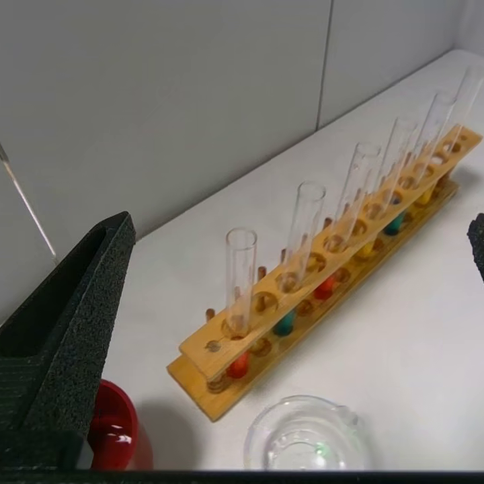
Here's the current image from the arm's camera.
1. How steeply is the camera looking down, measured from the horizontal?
around 49°
